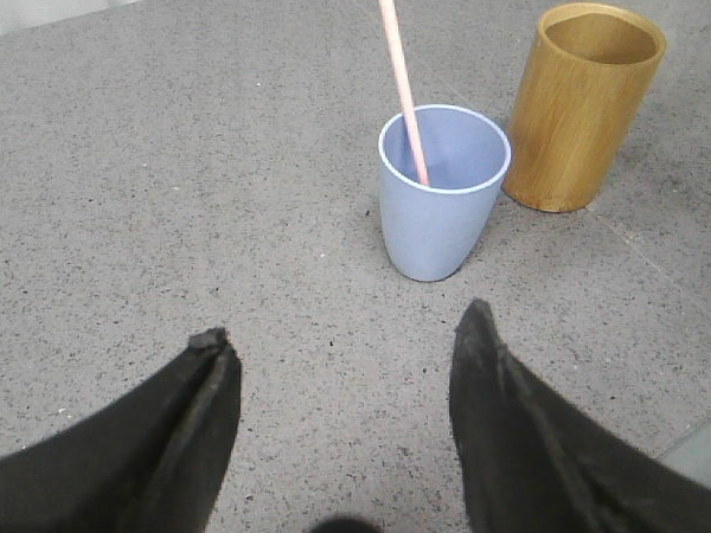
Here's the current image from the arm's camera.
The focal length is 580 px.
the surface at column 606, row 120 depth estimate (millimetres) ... 381
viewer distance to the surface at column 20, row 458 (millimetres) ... 71
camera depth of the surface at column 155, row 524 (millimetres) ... 80
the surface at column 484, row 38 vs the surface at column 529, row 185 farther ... surface at column 484, row 38
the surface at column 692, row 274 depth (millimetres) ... 414
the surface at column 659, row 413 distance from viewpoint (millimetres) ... 352
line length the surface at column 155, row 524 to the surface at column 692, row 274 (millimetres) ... 427
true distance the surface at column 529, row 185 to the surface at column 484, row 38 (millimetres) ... 241
